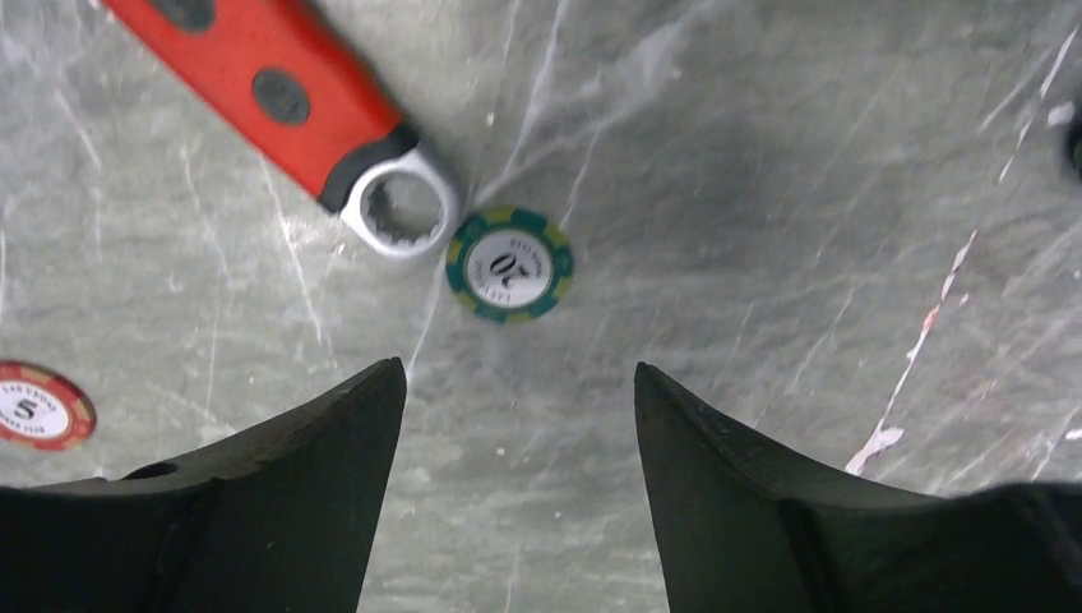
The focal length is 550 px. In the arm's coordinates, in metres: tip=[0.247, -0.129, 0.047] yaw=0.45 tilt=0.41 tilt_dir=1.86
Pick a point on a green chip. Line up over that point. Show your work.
Green chip: pixel (508, 249)
Spot straight below the gripper: (513, 308)
Gap right in the picture ≈ -0.001 m
Gap up in the picture ≈ 0.021 m
Picture right, in the arm's axes = (cos(yaw), sin(yaw)) = (cos(0.45), sin(0.45)) = (0.900, 0.435)
Picture up, in the arm's axes = (-sin(yaw), cos(yaw)) = (-0.435, 0.900)
Move = gap right × picture right + gap up × picture up = -0.001 × (0.900, 0.435) + 0.021 × (-0.435, 0.900) = (-0.010, 0.018) m
Target = tip + move = (0.247, -0.129) + (-0.010, 0.018) = (0.237, -0.111) m
Length of the move = √((-0.010)² + 0.018²) = 0.021 m
Lined up already (within 0.02 m)? 0.021 ≥ 0.02, so no
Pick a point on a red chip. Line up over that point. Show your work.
Red chip: pixel (46, 411)
Spot straight below the gripper: (513, 308)
Gap right in the picture ≈ -0.169 m
Gap up in the picture ≈ -0.041 m
Picture right, in the arm's axes = (cos(yaw), sin(yaw)) = (cos(0.45), sin(0.45)) = (0.900, 0.435)
Picture up, in the arm's axes = (-sin(yaw), cos(yaw)) = (-0.435, 0.900)
Move = gap right × picture right + gap up × picture up = -0.169 × (0.900, 0.435) + (-0.041) × (-0.435, 0.900) = (-0.134, -0.110) m
Target = tip + move = (0.247, -0.129) + (-0.134, -0.110) = (0.113, -0.239) m
Length of the move = √((-0.134)² + (-0.110)²) = 0.173 m
Lined up already (within 0.02 m)? 0.173 ≥ 0.02, so no
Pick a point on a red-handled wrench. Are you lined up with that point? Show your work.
Red-handled wrench: pixel (253, 50)
Spot straight below the gripper: (513, 308)
Gap right in the picture ≈ -0.061 m
Gap up in the picture ≈ 0.078 m
Picture right, in the arm's axes = (cos(yaw), sin(yaw)) = (cos(0.45), sin(0.45)) = (0.900, 0.435)
Picture up, in the arm's axes = (-sin(yaw), cos(yaw)) = (-0.435, 0.900)
Move = gap right × picture right + gap up × picture up = -0.061 × (0.900, 0.435) + 0.078 × (-0.435, 0.900) = (-0.089, 0.044) m
Target = tip + move = (0.247, -0.129) + (-0.089, 0.044) = (0.158, -0.085) m
Length of the move = √((-0.089)² + 0.044²) = 0.099 m
Lined up (within 0.02 m)? 0.099 ≥ 0.02, so no
